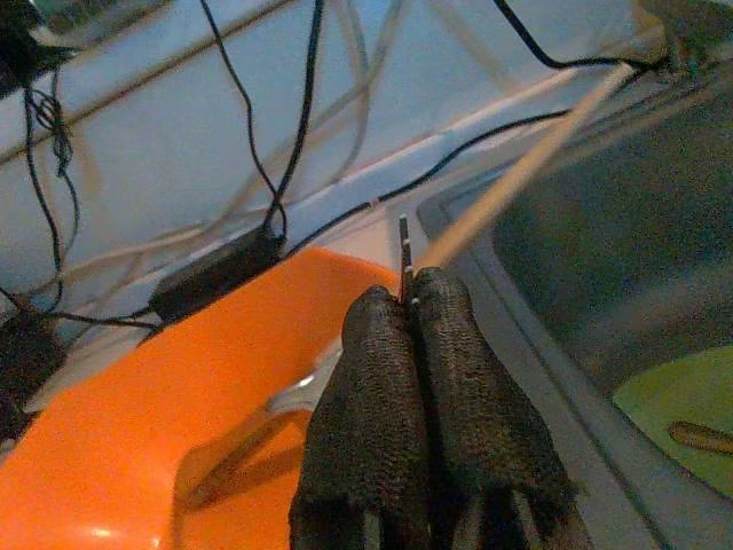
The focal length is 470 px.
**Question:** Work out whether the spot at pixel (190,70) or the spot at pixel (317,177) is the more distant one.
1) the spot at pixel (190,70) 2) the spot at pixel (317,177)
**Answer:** 2) the spot at pixel (317,177)

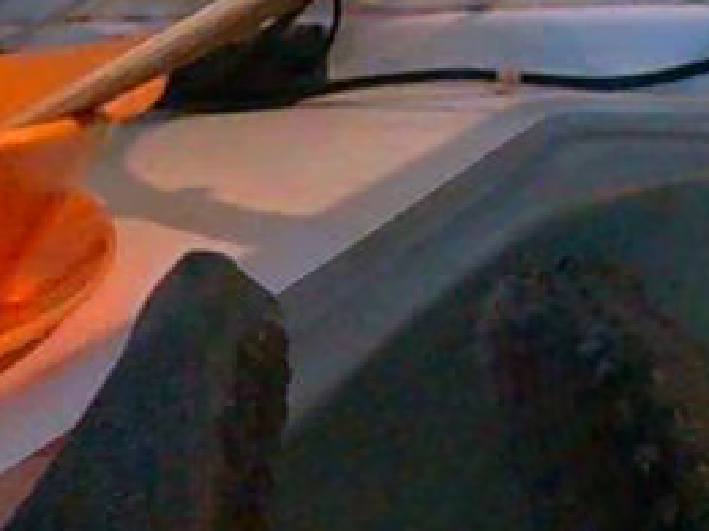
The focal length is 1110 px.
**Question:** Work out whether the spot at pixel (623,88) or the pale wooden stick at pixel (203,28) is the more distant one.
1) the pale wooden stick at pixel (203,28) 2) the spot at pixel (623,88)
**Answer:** 2) the spot at pixel (623,88)

